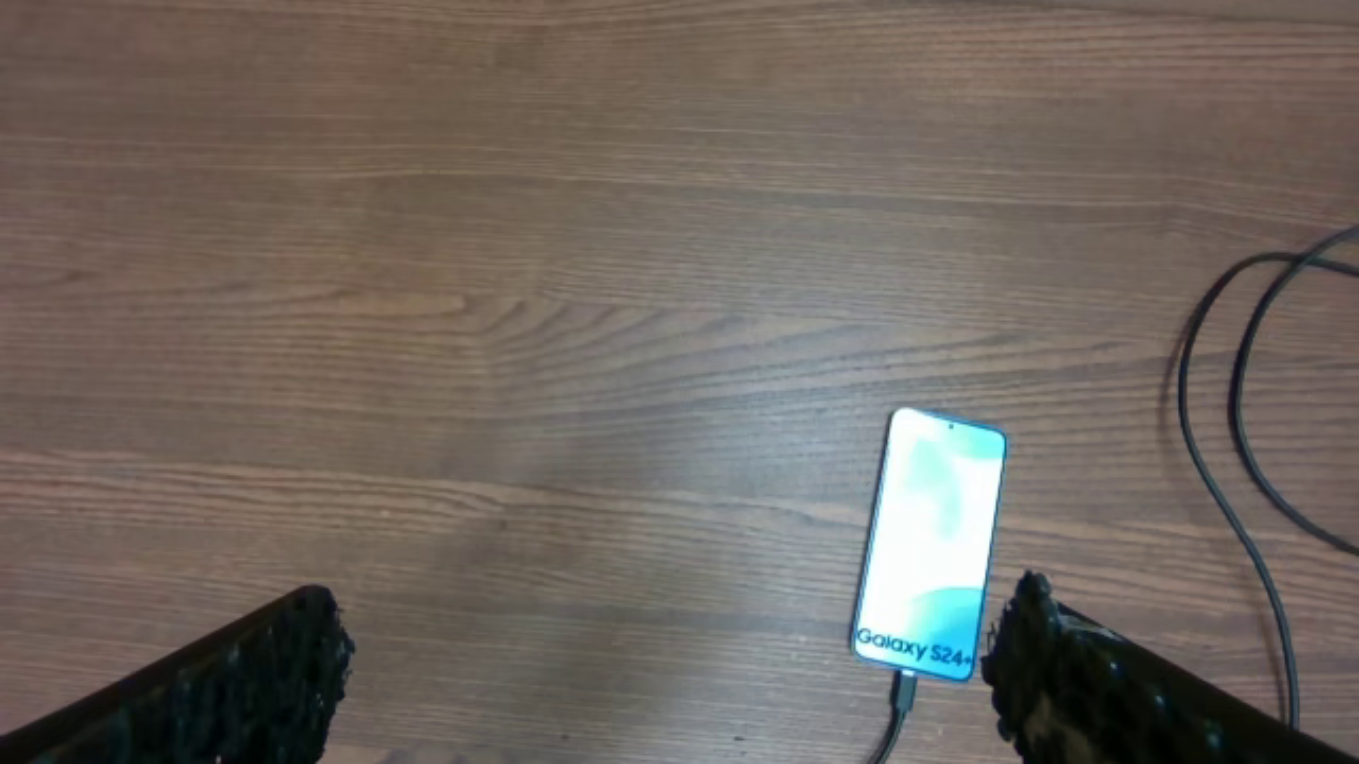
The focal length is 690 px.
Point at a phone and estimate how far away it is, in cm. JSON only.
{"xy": [926, 561], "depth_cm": 42.9}
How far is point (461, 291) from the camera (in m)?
0.465
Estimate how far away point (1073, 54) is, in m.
0.505
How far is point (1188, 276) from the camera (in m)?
0.474
